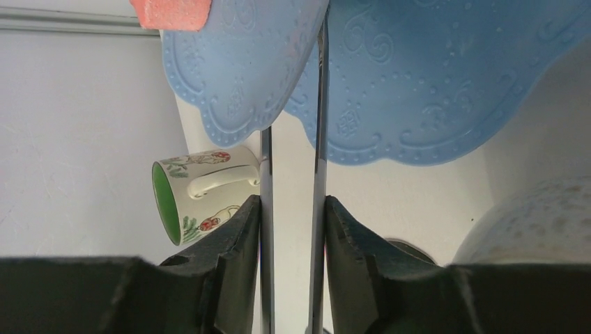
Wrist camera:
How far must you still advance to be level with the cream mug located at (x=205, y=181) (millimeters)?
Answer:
roughly 95 millimeters
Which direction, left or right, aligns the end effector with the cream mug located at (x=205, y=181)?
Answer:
left
